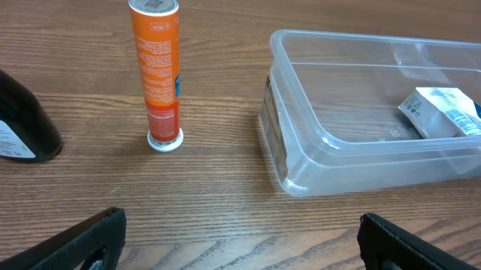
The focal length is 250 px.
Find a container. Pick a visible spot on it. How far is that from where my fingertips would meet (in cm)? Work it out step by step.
Where the fingertips would meet: pixel (239, 222), depth ≈ 9.5 cm
Container: pixel (346, 146), depth ≈ 15.6 cm
Forward = object depth − fingertip depth = 15.6 − 9.5 = 6.1 cm
Right of the fingertips ≈ 6.9 cm
Down from the fingertips ≈ -2.7 cm
Total distance = √(forward² + right² + down²) = √(6.1² + 6.9² + (-2.7)²) = 9.6 cm
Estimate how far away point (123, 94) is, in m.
0.270
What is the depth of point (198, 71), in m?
0.314
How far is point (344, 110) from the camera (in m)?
0.319
